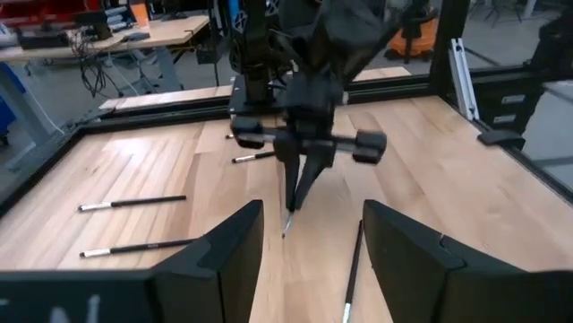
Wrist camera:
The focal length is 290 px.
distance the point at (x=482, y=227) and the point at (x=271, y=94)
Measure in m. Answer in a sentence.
It comes to 0.41 m.

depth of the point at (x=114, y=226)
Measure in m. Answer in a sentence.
Its depth is about 0.36 m.

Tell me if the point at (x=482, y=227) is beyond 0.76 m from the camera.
No.

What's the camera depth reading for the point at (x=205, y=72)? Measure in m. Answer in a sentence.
The point at (x=205, y=72) sits about 2.31 m away.

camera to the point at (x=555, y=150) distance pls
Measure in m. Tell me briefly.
Looks like 1.67 m.

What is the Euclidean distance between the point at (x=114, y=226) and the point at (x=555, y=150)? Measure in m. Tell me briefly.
About 2.21 m.

